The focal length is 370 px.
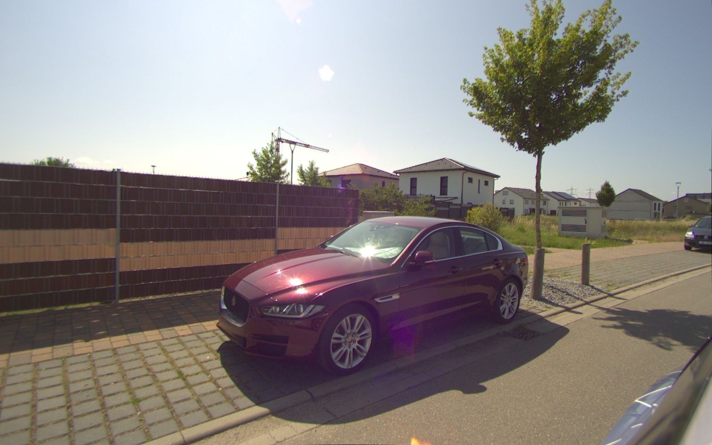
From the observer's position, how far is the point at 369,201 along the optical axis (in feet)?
41.0

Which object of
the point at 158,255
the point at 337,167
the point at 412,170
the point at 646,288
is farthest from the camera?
the point at 337,167

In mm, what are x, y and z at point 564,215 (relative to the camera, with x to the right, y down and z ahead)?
(11705, -129, 20164)

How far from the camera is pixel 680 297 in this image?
272 inches

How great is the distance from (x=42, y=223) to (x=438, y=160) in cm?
4702

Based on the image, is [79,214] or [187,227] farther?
[187,227]

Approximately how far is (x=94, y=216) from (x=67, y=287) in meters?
0.97

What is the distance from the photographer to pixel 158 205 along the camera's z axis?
5.63m

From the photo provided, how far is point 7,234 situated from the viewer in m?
4.59

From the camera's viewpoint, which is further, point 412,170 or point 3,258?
point 412,170

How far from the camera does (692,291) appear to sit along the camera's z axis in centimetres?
748

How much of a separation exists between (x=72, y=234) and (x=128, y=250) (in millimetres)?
706

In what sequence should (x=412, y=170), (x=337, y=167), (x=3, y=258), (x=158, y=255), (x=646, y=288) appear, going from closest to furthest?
(x=3, y=258)
(x=158, y=255)
(x=646, y=288)
(x=412, y=170)
(x=337, y=167)

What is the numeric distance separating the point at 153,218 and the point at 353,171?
1898 inches

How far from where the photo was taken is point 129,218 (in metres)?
5.37

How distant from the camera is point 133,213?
5.40 metres

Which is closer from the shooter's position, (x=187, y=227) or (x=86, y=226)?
(x=86, y=226)

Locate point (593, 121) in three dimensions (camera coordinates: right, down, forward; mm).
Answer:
(4966, -1909, 7547)

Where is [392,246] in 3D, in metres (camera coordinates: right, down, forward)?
(0.63, 0.41, 5.63)

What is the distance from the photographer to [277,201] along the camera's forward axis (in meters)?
6.83

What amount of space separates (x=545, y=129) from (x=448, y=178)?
3741 centimetres

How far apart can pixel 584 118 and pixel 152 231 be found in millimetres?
8042

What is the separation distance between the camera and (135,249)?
547 centimetres
